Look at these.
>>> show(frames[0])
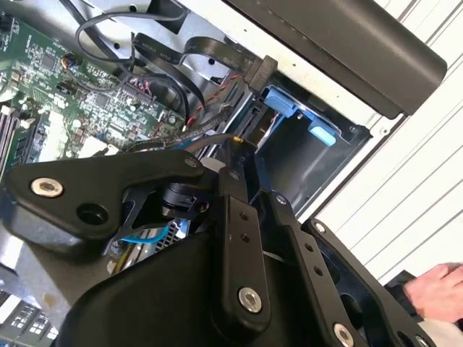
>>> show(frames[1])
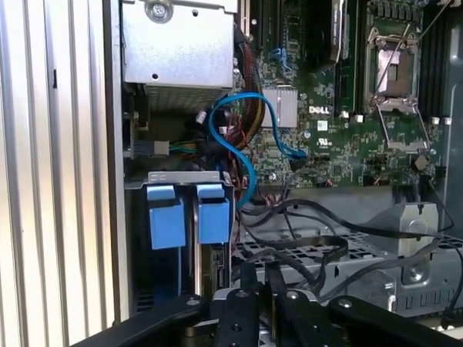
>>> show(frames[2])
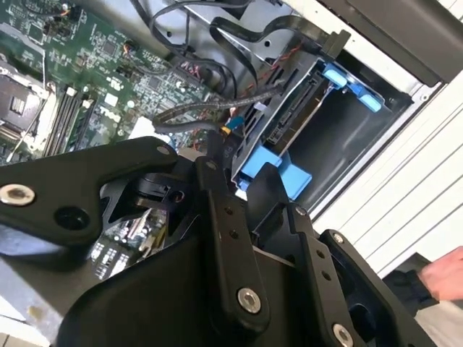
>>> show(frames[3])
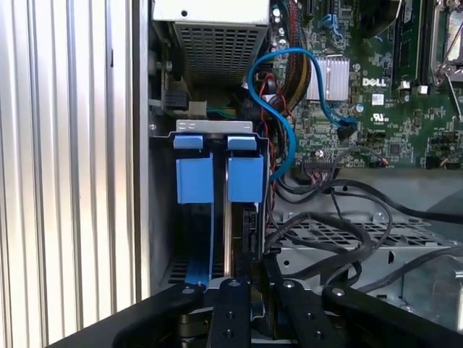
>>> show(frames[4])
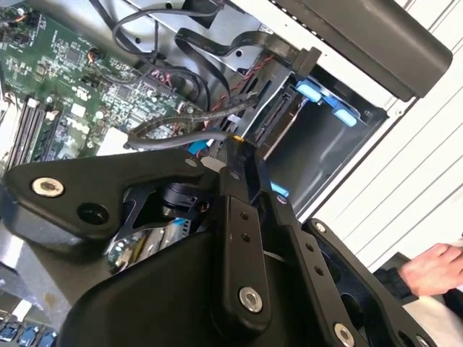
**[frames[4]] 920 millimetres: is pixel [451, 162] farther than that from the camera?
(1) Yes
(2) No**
(2)

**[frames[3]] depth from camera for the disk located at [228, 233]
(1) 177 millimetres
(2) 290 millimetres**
(1)

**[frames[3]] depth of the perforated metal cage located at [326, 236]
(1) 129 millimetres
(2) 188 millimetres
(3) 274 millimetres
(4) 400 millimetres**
(3)

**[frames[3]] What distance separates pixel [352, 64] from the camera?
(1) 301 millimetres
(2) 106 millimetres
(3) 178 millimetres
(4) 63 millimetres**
(1)

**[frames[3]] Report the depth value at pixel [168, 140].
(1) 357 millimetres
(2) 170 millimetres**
(2)

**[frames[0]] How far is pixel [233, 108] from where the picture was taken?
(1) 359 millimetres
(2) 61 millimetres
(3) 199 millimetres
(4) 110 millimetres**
(3)

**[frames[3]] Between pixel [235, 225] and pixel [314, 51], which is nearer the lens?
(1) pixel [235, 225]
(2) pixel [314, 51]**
(1)

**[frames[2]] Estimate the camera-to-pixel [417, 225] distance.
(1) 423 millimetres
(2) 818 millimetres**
(1)

